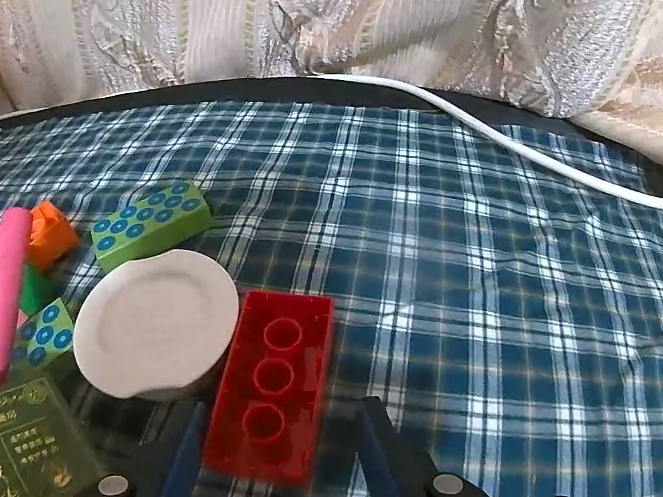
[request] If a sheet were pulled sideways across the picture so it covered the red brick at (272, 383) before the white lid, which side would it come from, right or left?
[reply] right
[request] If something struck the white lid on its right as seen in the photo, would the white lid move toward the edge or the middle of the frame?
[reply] the edge
